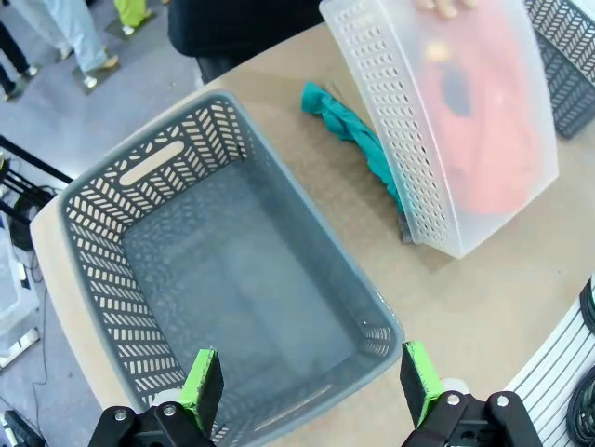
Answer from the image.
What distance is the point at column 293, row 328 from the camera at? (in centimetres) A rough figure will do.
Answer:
37 centimetres
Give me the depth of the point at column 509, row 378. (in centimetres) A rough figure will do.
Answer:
34 centimetres
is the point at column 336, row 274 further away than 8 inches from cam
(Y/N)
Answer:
Y
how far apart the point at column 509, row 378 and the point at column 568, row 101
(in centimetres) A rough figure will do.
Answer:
41 centimetres
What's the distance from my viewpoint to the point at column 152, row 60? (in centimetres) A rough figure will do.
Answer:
161 centimetres
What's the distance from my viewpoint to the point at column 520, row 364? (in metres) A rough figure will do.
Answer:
0.35 metres
